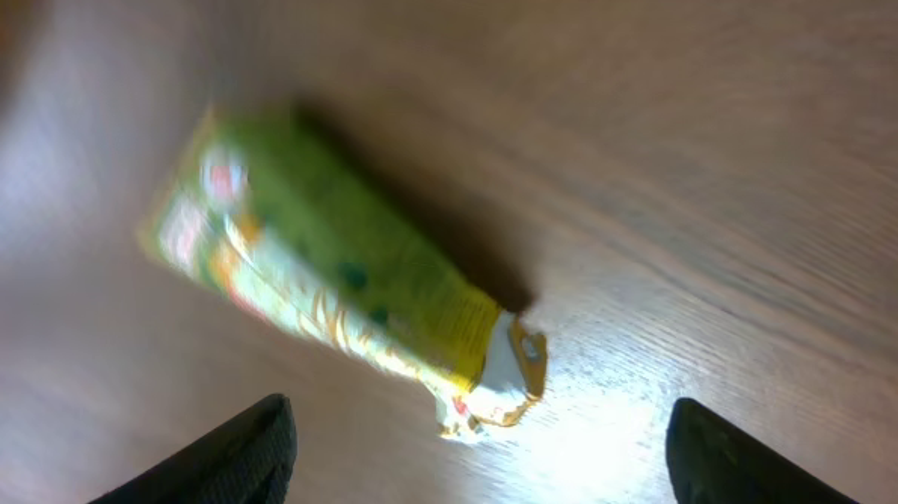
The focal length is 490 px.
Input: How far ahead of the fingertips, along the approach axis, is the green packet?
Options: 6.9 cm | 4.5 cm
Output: 6.9 cm
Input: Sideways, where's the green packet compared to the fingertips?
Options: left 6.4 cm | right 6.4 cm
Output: left 6.4 cm
